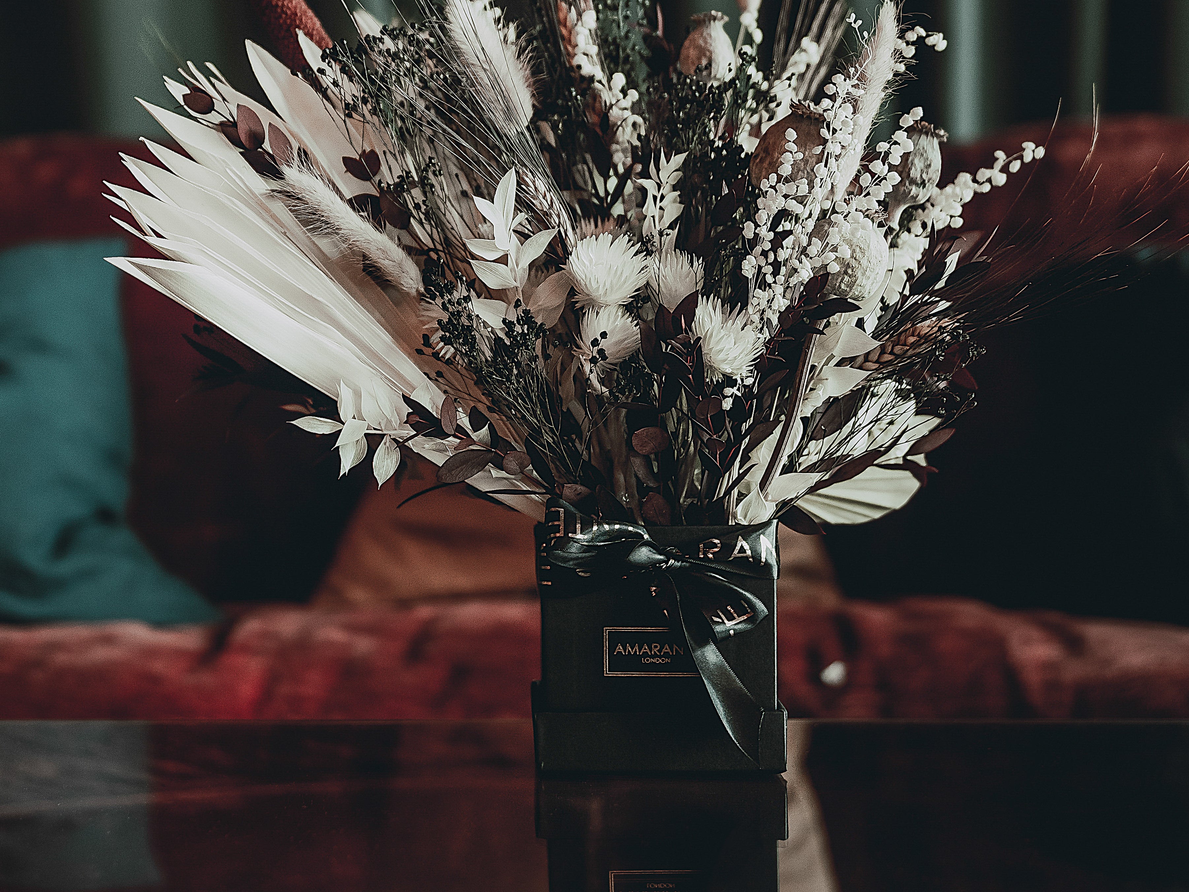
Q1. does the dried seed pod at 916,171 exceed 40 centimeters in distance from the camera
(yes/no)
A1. Yes

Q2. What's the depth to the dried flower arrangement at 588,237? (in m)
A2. 0.869

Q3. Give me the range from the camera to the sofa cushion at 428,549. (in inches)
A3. 62.0

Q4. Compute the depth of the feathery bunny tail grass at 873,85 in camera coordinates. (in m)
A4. 0.879

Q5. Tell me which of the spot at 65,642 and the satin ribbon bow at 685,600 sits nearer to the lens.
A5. satin ribbon bow at 685,600

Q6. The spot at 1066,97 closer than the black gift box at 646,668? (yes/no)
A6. No

